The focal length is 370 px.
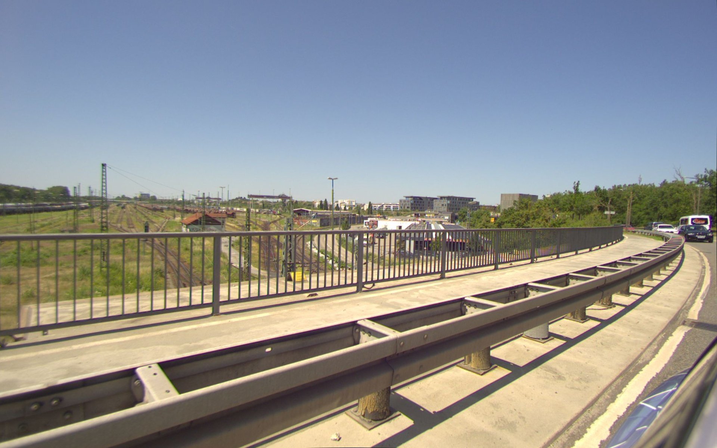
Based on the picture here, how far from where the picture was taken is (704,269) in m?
11.1

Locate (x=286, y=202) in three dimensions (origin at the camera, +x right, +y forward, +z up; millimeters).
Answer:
(-11268, 61983, 2719)

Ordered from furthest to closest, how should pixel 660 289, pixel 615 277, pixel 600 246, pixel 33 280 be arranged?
1. pixel 33 280
2. pixel 600 246
3. pixel 660 289
4. pixel 615 277

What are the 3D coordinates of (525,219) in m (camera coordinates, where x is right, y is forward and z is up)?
(35.10, 75.48, 0.09)

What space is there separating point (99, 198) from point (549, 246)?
173ft

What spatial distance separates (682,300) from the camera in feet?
21.8

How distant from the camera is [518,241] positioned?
1003 cm

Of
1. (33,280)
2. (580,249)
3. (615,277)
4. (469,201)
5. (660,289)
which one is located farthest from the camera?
(33,280)

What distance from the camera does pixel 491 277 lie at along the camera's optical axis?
25.9 ft

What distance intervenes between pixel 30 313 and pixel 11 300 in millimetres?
6180

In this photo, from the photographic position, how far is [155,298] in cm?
3638

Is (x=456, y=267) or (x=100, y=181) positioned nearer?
(x=456, y=267)

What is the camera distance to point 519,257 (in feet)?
39.2

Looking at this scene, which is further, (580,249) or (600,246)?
(600,246)

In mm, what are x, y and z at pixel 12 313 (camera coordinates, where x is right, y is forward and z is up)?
(-29354, 31897, -7722)

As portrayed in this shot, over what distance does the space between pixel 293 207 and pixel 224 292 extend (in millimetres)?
22984

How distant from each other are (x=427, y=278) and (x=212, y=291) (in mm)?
39707

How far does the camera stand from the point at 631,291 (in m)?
6.86

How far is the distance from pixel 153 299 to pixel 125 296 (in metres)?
3.23

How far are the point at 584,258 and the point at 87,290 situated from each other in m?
43.8

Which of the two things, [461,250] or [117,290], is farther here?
[117,290]

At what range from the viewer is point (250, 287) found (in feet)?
136

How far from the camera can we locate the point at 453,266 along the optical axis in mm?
8810
